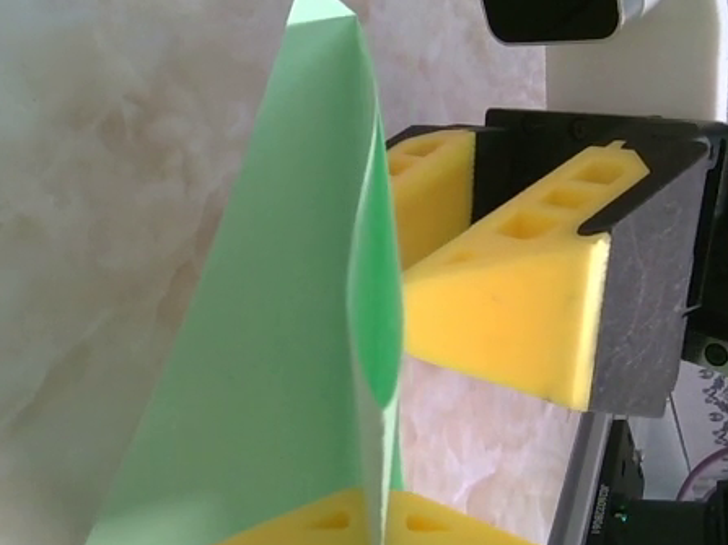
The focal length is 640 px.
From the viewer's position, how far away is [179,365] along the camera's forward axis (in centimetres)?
12.6

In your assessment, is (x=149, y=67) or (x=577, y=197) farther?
(x=149, y=67)

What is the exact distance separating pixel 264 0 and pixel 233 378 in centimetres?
14.0

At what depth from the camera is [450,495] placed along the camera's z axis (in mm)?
265

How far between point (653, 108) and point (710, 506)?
314 millimetres

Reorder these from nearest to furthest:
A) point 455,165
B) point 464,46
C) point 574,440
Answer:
point 455,165 < point 464,46 < point 574,440

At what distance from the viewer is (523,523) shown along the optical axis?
1.067 feet

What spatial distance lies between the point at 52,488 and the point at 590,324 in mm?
110

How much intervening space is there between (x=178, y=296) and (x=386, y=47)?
0.539ft

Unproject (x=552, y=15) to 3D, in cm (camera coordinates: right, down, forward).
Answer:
(4.4, -5.9, 14.8)

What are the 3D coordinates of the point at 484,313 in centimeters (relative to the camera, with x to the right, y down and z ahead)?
(2.0, 0.7, 10.3)

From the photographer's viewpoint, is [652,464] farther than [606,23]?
Yes

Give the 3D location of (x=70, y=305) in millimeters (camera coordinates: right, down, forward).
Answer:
(-64, 7, 140)

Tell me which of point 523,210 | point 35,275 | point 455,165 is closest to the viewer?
point 523,210

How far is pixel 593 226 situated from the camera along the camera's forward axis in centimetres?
10.1

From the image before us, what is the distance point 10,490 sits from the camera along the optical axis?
0.12 m

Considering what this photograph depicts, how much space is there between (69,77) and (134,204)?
0.105ft

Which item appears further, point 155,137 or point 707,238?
point 155,137

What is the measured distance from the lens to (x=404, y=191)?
0.14 meters

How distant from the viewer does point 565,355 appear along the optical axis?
10.3 cm

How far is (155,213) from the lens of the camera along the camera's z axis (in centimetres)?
16.3

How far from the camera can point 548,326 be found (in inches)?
4.01
